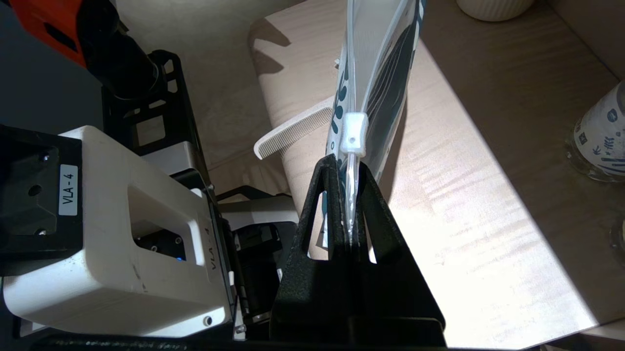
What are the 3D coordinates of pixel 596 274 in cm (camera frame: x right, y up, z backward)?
(23.7, -8.3, -25.8)

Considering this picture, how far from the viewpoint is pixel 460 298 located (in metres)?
0.270

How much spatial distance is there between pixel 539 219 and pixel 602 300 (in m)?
0.075

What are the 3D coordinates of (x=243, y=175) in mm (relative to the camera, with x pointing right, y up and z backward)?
(-280, 0, -1278)

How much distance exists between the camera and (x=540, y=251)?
272 mm

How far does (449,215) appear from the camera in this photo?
0.976 feet

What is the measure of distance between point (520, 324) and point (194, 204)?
1.262 ft

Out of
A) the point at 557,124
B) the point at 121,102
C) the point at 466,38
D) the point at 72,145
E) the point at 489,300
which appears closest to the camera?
the point at 72,145

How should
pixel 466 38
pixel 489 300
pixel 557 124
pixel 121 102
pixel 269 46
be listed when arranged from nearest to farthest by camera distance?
pixel 489 300 → pixel 557 124 → pixel 466 38 → pixel 269 46 → pixel 121 102

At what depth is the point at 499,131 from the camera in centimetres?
31.9

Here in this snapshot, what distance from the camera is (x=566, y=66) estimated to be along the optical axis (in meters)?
0.332

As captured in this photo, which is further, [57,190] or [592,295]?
[592,295]

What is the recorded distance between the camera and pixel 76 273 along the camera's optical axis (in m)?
0.201

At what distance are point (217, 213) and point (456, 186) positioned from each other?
1.147 feet

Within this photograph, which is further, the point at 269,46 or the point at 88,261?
the point at 269,46

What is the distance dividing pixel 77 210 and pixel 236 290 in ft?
0.945

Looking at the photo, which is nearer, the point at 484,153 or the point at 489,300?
the point at 489,300

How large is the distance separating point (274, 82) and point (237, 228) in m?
0.591

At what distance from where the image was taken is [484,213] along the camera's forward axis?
29.2 cm

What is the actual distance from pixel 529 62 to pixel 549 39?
39 millimetres

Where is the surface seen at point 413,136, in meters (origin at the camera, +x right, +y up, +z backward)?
(0.108, 0.042, -0.334)

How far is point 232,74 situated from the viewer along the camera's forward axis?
1.525 metres

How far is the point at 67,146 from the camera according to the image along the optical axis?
0.754 feet
